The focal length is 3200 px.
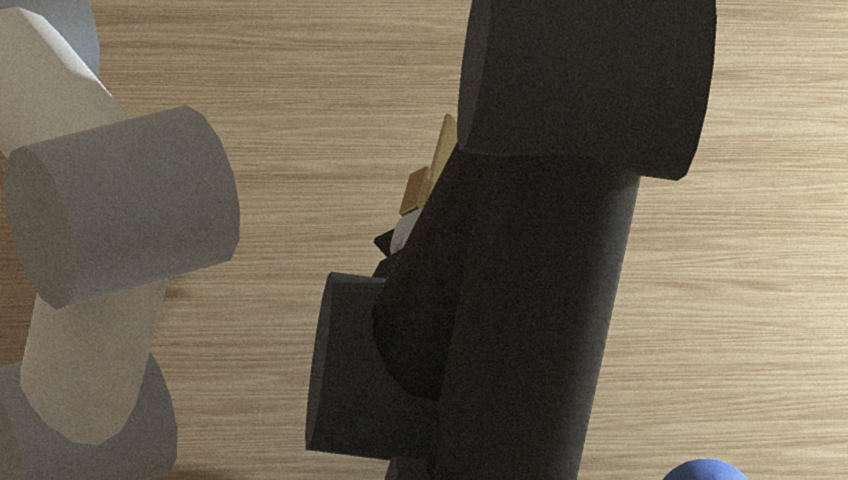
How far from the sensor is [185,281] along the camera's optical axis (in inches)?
81.61

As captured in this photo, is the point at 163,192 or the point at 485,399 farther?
the point at 485,399

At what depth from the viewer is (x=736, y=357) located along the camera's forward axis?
2.108 meters

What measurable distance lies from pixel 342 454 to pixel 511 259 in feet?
0.883

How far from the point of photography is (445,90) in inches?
88.55

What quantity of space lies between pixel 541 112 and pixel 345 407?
0.979 feet

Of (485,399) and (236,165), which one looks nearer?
(485,399)

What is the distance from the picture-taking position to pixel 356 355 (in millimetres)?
1849

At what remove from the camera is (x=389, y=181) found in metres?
2.173

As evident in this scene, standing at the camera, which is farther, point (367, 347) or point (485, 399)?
point (367, 347)

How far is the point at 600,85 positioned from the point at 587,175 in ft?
0.185

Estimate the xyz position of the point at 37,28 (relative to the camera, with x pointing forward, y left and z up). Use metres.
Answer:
(1.712, 0.207, 0.113)

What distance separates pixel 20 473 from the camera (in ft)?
5.485

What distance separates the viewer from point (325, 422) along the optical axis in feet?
6.102

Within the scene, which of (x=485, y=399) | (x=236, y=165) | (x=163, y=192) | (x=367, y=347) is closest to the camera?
(x=163, y=192)

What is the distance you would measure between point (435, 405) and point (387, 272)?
0.109 metres

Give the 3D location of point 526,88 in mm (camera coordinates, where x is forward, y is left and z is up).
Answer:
(1619, -52, 77)

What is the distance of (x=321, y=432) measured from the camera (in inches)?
73.44

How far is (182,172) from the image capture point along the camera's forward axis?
5.095ft

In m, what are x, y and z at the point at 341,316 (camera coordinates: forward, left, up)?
(1.856, 0.048, -0.044)

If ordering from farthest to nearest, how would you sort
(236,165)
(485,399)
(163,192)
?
(236,165) → (485,399) → (163,192)

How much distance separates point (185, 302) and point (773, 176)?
17.60 inches

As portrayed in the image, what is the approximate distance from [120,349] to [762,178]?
738 millimetres
